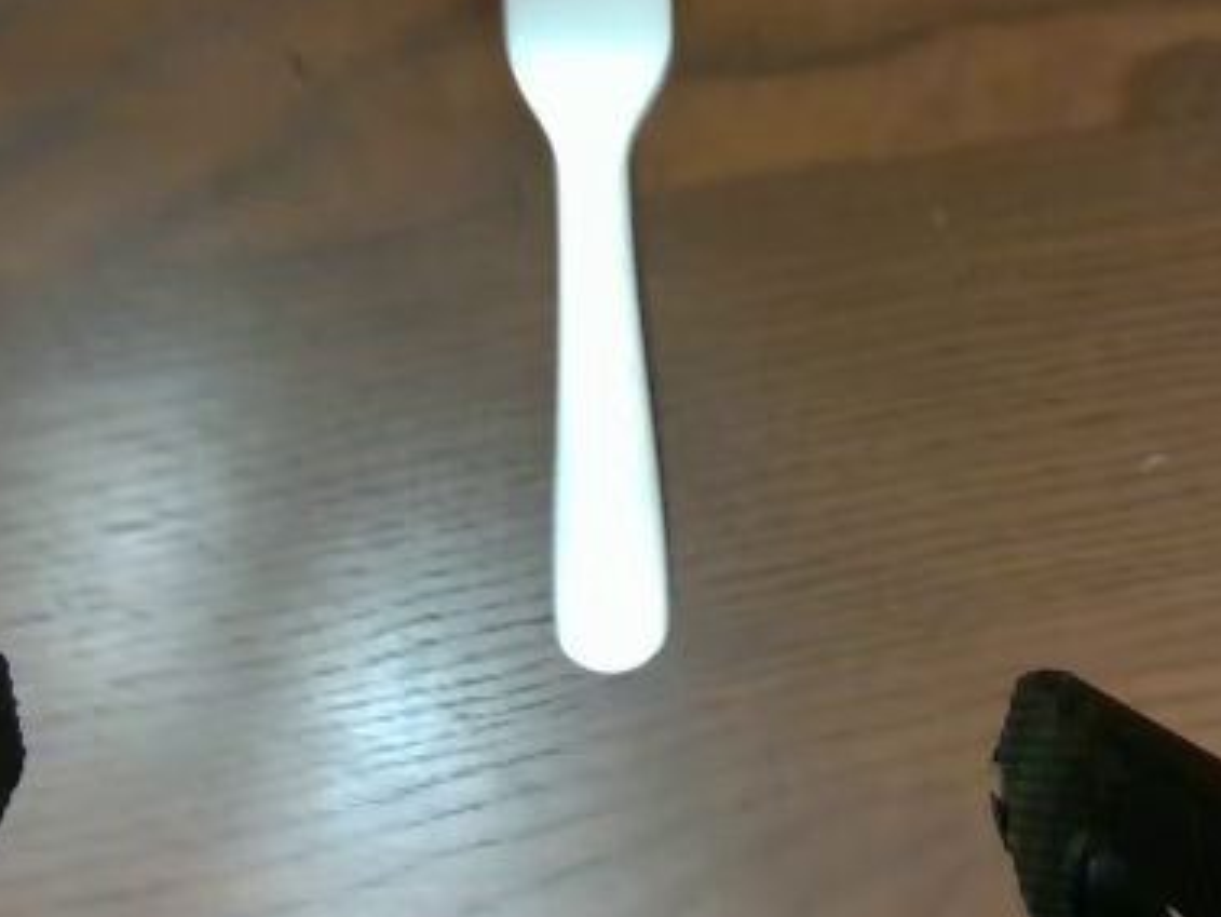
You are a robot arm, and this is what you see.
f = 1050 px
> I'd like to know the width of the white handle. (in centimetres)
The physical width of the white handle comes out to 1.7 cm.
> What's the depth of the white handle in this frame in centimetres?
The white handle sits 20.0 cm from the camera.
